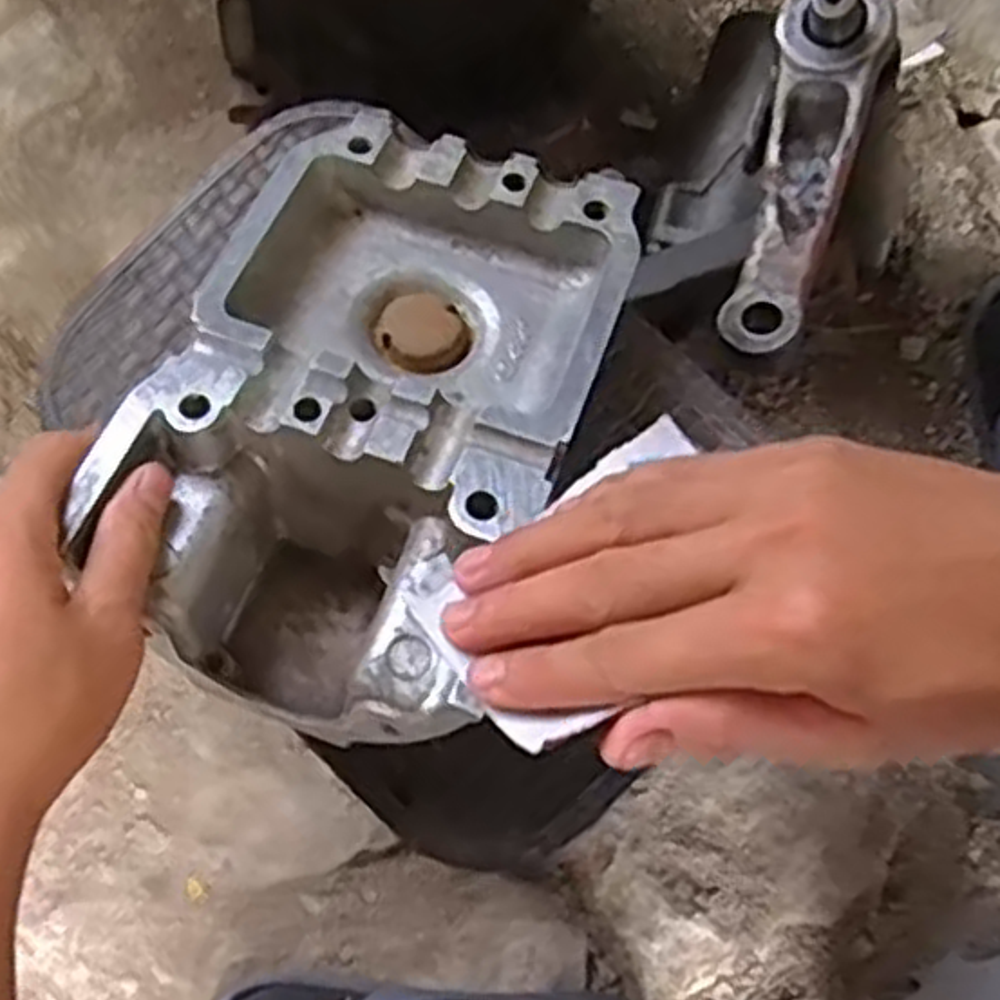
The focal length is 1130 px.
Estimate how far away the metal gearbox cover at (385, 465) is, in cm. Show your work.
Edges: (449, 135), (254, 704)
Physical size: about 21.5 cm
Apparent size = sqrt((449 - 254)^2 + (704 - 135)^2) = 601 px
Distance = focal length * physical size / apparent size = 1130 * 21.5 / 601 = 40.4 cm
